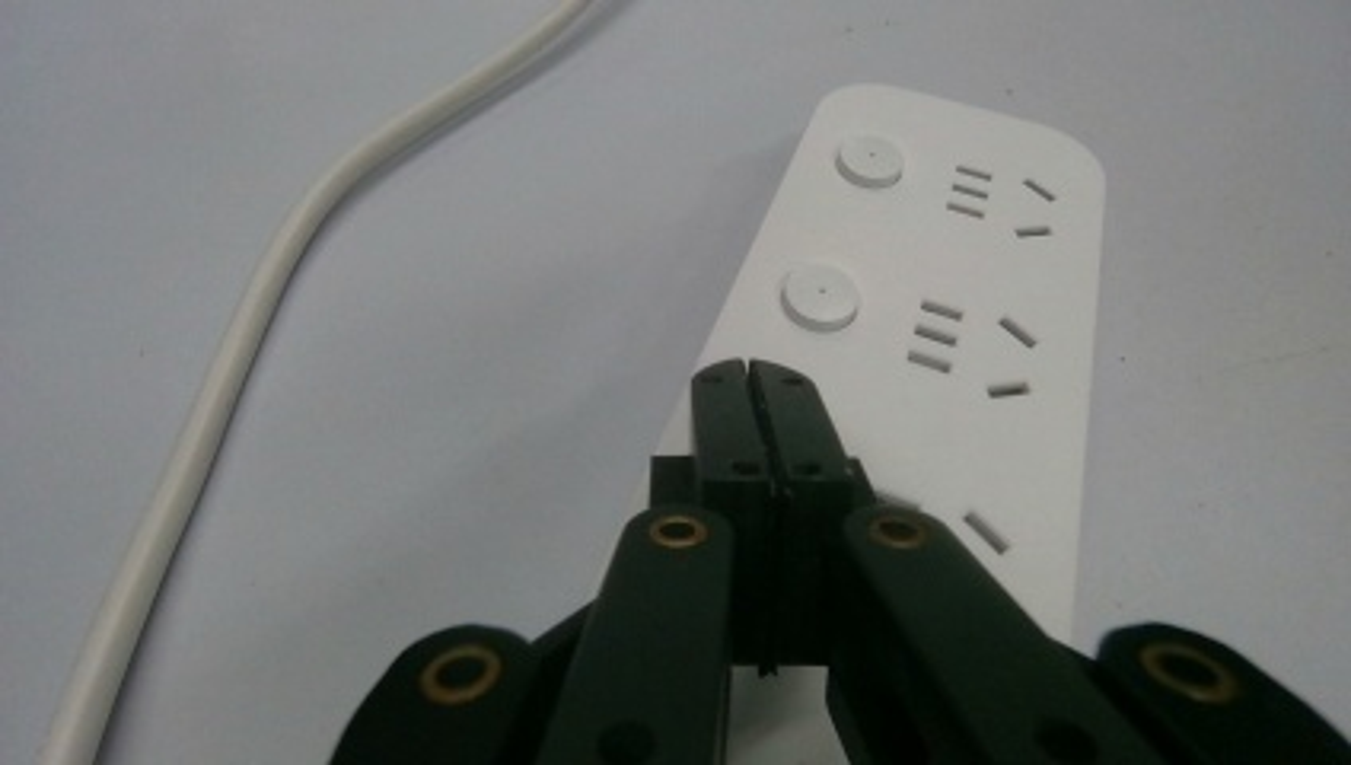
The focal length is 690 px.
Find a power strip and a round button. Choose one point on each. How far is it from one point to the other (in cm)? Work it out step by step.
Power strip: at (916, 285), depth ≈ 13.5 cm
Round button: at (817, 294), depth ≈ 13.1 cm
Gap across the image ≈ 2.0 cm
Depth gap = 13.5 - 13.1 = 0.4 cm
Distance = √(gap across the image² + depth gap²) = √(2.0² + 0.4²) = 2.0 cm
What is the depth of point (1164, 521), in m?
0.142
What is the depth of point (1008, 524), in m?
0.108
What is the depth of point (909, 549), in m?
0.069
